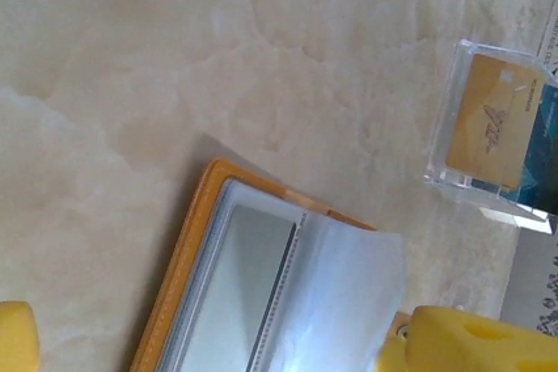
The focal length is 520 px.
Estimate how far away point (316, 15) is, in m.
0.222
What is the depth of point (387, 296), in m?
0.259
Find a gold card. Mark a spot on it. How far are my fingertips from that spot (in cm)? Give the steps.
Where the fingertips would meet: at (222, 330), depth ≈ 9.4 cm
Gold card: at (490, 140), depth ≈ 36.4 cm
Ahead = object depth - fingertip depth = 36.4 - 9.4 = 27.0 cm
Right of the fingertips ≈ 19.3 cm
Down from the fingertips ≈ -3.5 cm
Distance = sqrt(ahead^2 + right^2 + down^2) = sqrt(27.0^2 + 19.3^2 + (-3.5)^2) = 33.4 cm
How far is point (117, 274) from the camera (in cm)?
16.3
